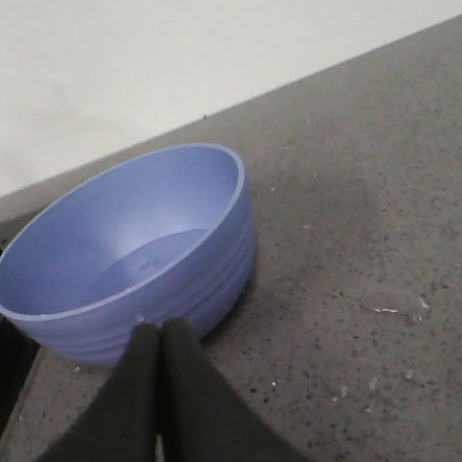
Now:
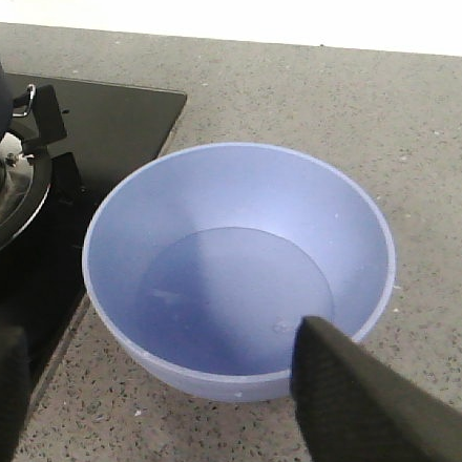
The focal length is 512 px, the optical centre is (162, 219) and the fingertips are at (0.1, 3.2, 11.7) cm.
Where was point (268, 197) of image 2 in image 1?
[162, 201]
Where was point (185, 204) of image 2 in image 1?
[96, 238]
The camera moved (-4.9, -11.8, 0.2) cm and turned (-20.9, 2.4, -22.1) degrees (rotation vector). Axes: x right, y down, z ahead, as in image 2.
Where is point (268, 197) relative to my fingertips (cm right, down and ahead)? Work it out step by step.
In image 1: (162, 201)
Lens distortion: small
Without the rotation = (162, 201) rotated by (20.9, -2.4, 22.1) degrees = (185, 5)
Parallax in y = 5 - 197 = -192 px
Pixels from centre = 5 - 219 = -214 px
Depth = (focal length * move down - pixels from centre * move ahead) / parallax = (512 * (-11.8) - (-214) * 0.2) / (-192) = (-6041.6 - (-42.8)) / (-192) = -5998.8 / (-192) = 31.2 cm
Right of the camera = (x - centre x) * depth / focal length = (268 - 162) * 31.2 / 512 = 6.5 cm
Down from the camera = (y - centre y) * depth / focal length = (197 - 219) * 31.2 / 512 = -1.3 cm
Offset = (right, down, depth) - fingertips = (6.5, -1.3, 31.2) - (0.1, 3.2, 11.7) = (6.4, -4.5, 19.5) cm
Would closing now pinch that exact spot? no
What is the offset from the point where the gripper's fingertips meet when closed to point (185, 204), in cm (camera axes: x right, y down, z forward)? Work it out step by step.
In image 1: (96, 238)
Lens distortion: small
Without the rotation = (96, 238) rotated by (20.9, -2.4, 22.1) degrees = (105, 16)
Parallax in y = 16 - 204 = -188 px
Pixels from centre = 16 - 219 = -203 px
Depth = (focal length * move down - pixels from centre * move ahead) / parallax = (512 * (-11.8) - (-203) * 0.2) / (-188) = (-6041.6 - (-40.6)) / (-188) = -6001 / (-188) = 31.9 cm
Right of the camera = (x - centre x) * depth / focal length = (185 - 162) * 31.9 / 512 = 1.4 cm
Down from the camera = (y - centre y) * depth / focal length = (204 - 219) * 31.9 / 512 = -0.9 cm
Offset = (right, down, depth) - fingertips = (1.4, -0.9, 31.9) - (0.1, 3.2, 11.7) = (1.3, -4.1, 20.2) cm
Would closing now pinch that exact spot? no
